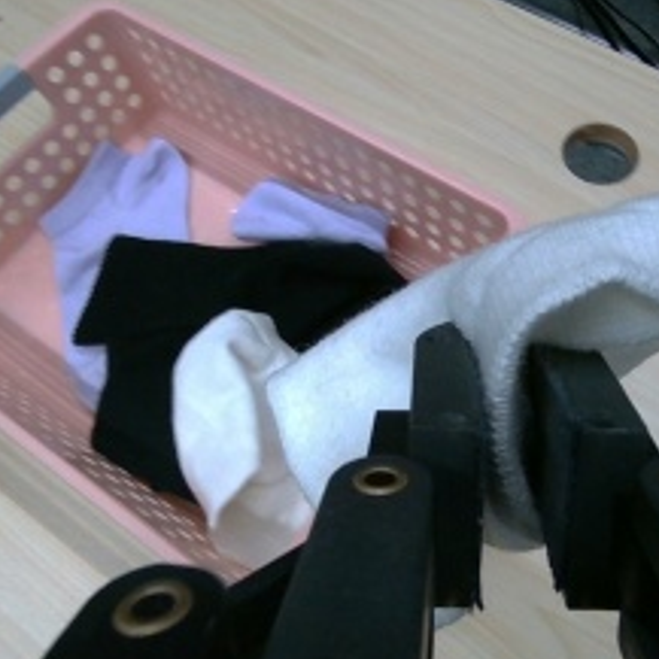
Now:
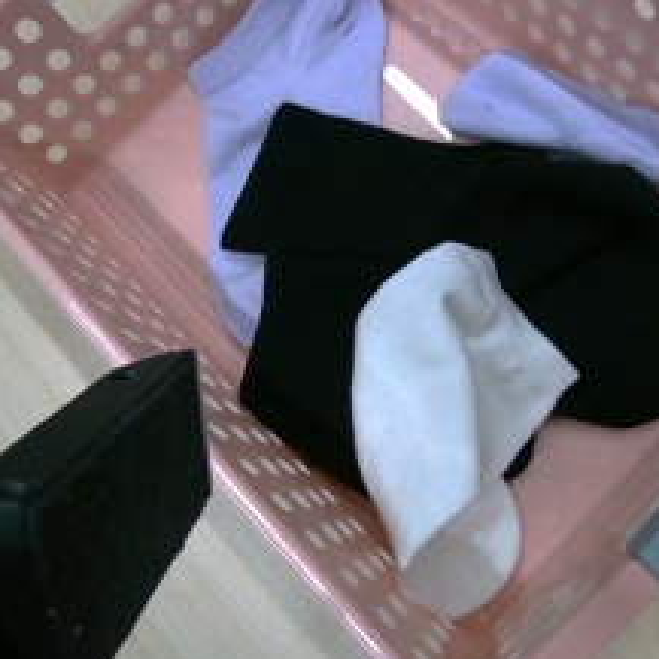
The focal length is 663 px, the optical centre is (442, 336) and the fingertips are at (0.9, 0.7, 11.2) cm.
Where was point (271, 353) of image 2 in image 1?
[115, 409]
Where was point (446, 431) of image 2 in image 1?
[236, 432]
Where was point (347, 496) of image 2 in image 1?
[182, 505]
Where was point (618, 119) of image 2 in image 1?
[346, 214]
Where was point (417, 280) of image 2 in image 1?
[209, 336]
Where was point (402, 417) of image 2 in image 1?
[207, 430]
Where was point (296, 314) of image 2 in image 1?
[130, 378]
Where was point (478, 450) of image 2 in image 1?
[259, 440]
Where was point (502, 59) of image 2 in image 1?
[268, 185]
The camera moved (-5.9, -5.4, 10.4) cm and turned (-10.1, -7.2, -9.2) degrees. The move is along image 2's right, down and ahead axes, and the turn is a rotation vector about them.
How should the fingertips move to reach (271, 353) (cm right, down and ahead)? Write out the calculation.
Same point in image 1: (115, 409)
Lens distortion: small
With the camera's turn undone = (115, 409) rotated by (10.1, 7.2, 9.2) degrees = (214, 247)
Parallax in y = 247 - 353 = -106 px
Pixels from centre = 247 - 336 = -89 px
Depth = (focal length · move down - pixels from centre · move ahead) / parallax = (663 · (-5.4) - (-89) · 10.4) / (-106) = (-3580.2 - (-925.6)) / (-106) = -2654.6 / (-106) = 25.0 cm
Right of the camera = (x - centre x) · depth / focal length = (271 - 442) · 25.0 / 663 = -6.4 cm
Down from the camera = (y - centre y) · depth / focal length = (353 - 336) · 25.0 / 663 = 0.6 cm
From the fingertips = (right, down, depth) - fingertips = (-6.4, 0.6, 25.0) - (0.9, 0.7, 11.2) = (-7.3, -0.1, 13.8) cm
Would the fingertips close on that exact spot? no
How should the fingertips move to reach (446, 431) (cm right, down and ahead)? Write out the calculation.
Same point in image 1: (236, 432)
Lens distortion: small
With the camera's turn undone = (236, 432) rotated by (10.1, 7.2, 9.2) degrees = (322, 287)
Parallax in y = 287 - 431 = -144 px
Pixels from centre = 287 - 336 = -49 px
Depth = (focal length · move down - pixels from centre · move ahead) / parallax = (663 · (-5.4) - (-49) · 10.4) / (-144) = (-3580.2 - (-509.6)) / (-144) = -3070.6 / (-144) = 21.3 cm
Right of the camera = (x - centre x) · depth / focal length = (446 - 442) · 21.3 / 663 = 0.1 cm
Down from the camera = (y - centre y) · depth / focal length = (431 - 336) · 21.3 / 663 = 3.1 cm
From the fingertips = (right, down, depth) - fingertips = (0.1, 3.1, 21.3) - (0.9, 0.7, 11.2) = (-0.8, 2.4, 10.1) cm
Would the fingertips close on that exact spot? no
